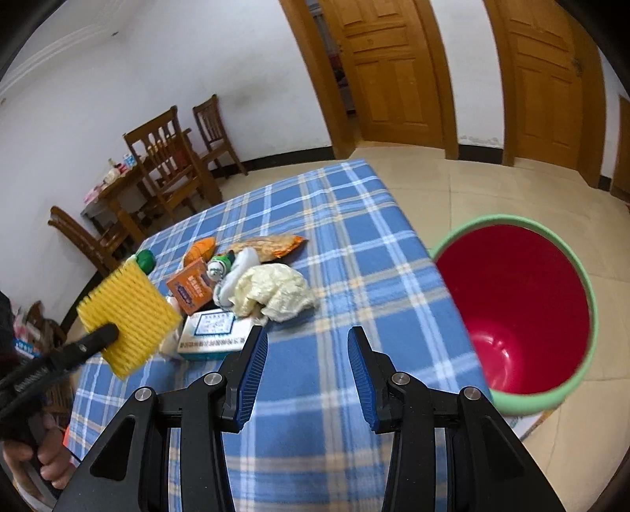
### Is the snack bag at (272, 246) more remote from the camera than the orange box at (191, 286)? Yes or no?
yes

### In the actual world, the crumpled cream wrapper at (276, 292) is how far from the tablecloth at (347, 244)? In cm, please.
Between the crumpled cream wrapper at (276, 292) and the tablecloth at (347, 244), the distance is 10.9 cm.

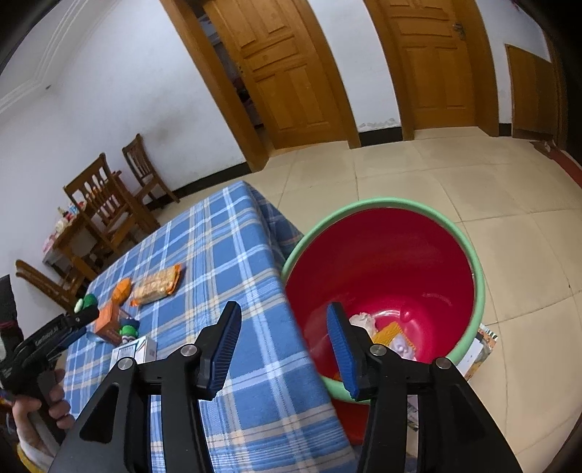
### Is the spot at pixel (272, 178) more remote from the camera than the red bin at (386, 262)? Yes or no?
yes

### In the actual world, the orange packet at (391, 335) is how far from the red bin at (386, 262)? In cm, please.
Between the orange packet at (391, 335) and the red bin at (386, 262), the distance is 14.1 cm.

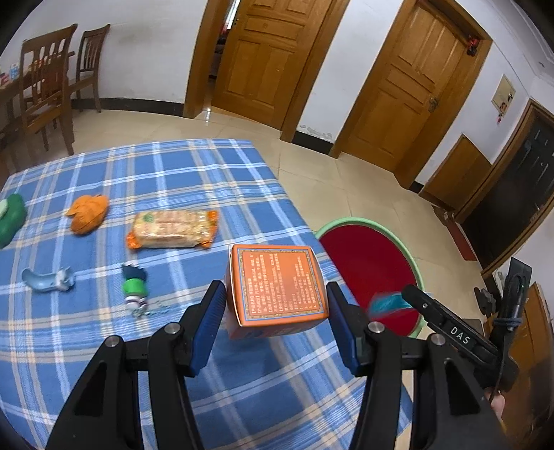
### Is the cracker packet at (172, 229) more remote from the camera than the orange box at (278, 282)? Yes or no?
yes

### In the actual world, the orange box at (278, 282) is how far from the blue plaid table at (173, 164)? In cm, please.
Between the orange box at (278, 282) and the blue plaid table at (173, 164), the distance is 29.5 cm.

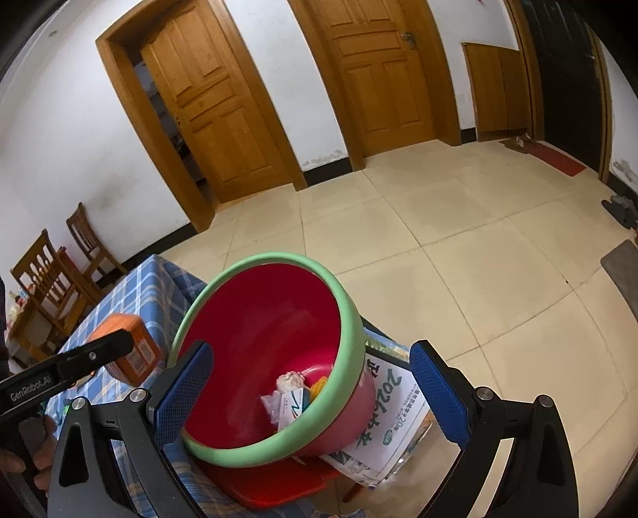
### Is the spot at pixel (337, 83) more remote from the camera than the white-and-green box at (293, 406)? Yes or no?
yes

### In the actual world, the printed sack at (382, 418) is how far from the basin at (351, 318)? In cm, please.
Between the printed sack at (382, 418) and the basin at (351, 318), the distance is 24.9 cm.

